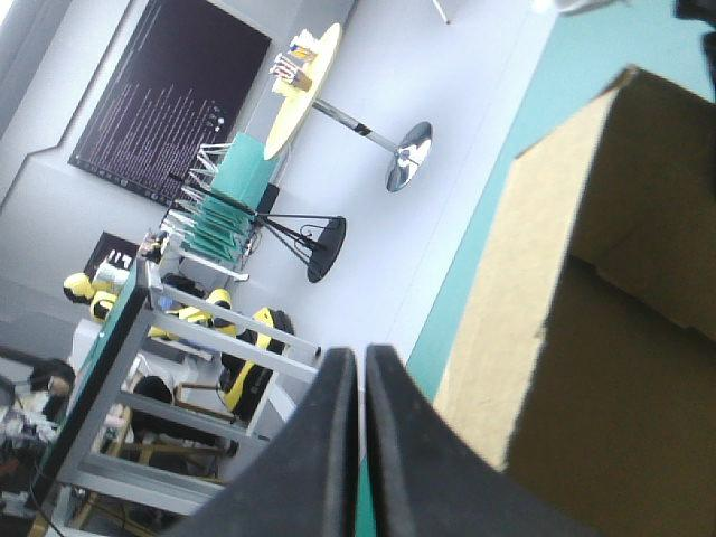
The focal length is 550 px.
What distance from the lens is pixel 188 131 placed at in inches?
155.04

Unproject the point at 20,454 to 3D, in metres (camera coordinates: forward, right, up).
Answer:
(1.513, -0.901, -0.580)

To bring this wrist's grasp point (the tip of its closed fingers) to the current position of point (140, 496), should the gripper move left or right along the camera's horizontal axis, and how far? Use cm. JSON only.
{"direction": "left", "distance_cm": 62.9}

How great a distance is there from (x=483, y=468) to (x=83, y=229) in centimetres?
417.4

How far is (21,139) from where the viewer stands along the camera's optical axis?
145.96 inches

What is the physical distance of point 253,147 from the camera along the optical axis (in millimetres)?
3311

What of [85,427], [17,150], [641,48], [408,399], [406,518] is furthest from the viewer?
[17,150]

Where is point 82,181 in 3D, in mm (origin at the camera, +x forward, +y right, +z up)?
(3795, -1846, 402)

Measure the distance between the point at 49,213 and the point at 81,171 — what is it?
0.344 metres

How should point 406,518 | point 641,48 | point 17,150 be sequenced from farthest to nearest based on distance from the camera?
point 17,150
point 641,48
point 406,518

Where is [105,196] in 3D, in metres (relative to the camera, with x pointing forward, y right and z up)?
(3.834, -1.706, 0.307)

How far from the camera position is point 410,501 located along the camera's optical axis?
64mm

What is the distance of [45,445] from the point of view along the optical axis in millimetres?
1518

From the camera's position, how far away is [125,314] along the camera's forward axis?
59.86 inches

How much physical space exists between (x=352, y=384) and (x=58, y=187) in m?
4.182

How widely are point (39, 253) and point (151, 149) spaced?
1011mm

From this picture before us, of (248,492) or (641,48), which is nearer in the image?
(248,492)

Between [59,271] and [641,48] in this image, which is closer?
[641,48]

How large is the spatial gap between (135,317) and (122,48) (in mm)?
2870

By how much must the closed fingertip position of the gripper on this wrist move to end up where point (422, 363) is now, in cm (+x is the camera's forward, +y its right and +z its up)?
(48.7, 7.4, -10.3)

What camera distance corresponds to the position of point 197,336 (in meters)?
1.674

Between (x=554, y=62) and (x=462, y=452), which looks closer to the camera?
(x=462, y=452)

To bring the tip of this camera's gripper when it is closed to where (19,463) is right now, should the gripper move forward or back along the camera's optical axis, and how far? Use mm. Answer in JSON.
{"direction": "forward", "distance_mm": 1397}

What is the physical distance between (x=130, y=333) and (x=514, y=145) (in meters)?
1.243

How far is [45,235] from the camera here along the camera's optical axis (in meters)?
3.751

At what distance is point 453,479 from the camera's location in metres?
0.069

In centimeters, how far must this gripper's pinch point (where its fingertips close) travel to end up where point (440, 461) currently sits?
4.7
